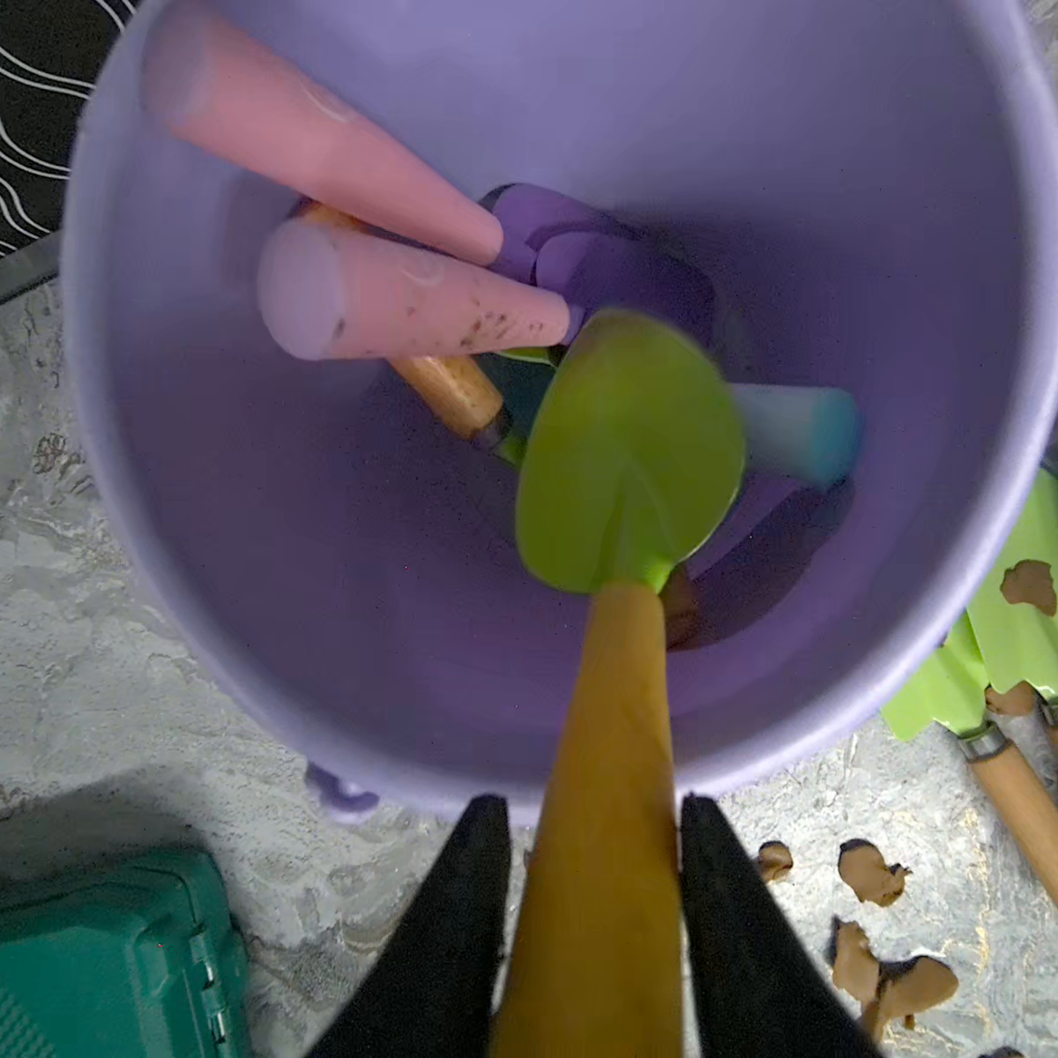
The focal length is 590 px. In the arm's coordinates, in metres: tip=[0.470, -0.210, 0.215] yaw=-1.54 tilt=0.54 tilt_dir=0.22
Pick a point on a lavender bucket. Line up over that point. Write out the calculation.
Lavender bucket: at (912, 274)
Spot straight below the gripper: (602, 835)
Gap right in the picture ≈ 0.070 m
Gap up in the picture ≈ 0.104 m
Picture right, in the arm's axes = (cos(yaw), sin(yaw)) = (cos(-1.54), sin(-1.54)) = (0.031, -1.000)
Picture up, in the arm's axes = (-sin(yaw), cos(yaw)) = (1.000, 0.031)
Move = gap right · picture right + gap up · picture up = 0.070 · (0.031, -1.000) + 0.104 · (1.000, 0.031) = (0.106, -0.067) m
New position = tip + move = (0.470, -0.210) + (0.106, -0.067) = (0.576, -0.277) m
Distance to move = √(0.106² + (-0.067)²) = 0.125 m
Lined up before the move (within 0.02 m)? 0.125 ≥ 0.02, so no
